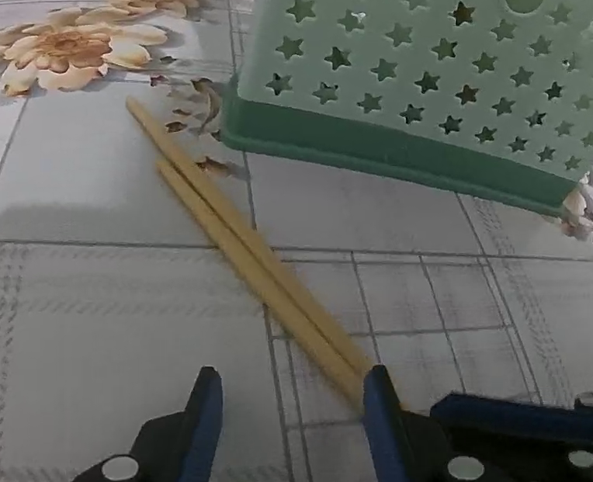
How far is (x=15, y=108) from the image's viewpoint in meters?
0.183

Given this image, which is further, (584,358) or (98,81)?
(98,81)

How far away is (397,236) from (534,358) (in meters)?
0.075

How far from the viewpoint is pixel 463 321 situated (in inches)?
6.72

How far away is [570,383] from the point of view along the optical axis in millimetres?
165

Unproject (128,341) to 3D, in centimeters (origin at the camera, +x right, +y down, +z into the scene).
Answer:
(-5.0, 2.9, 13.3)

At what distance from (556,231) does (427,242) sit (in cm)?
9.0

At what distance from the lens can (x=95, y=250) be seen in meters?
0.149

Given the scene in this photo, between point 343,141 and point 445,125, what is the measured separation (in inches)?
1.78

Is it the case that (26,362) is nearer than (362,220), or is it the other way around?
(26,362)

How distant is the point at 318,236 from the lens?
0.179 meters

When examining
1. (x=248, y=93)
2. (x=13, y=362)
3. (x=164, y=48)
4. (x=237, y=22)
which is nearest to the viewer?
(x=13, y=362)

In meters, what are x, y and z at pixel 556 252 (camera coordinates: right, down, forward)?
(0.132, 0.005, 0.216)

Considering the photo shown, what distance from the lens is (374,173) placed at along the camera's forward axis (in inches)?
8.27

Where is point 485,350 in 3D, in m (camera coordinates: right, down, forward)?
(0.071, 0.040, 0.165)

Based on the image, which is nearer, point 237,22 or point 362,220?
point 362,220

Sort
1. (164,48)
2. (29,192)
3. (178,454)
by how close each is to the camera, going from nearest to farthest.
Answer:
(178,454) < (29,192) < (164,48)

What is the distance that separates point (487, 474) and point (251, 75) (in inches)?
6.11

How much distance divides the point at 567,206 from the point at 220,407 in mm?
231

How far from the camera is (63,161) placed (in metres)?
0.170

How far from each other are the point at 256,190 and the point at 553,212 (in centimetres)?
16.1

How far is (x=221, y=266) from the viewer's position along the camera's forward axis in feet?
0.521

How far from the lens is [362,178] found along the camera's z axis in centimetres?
20.7
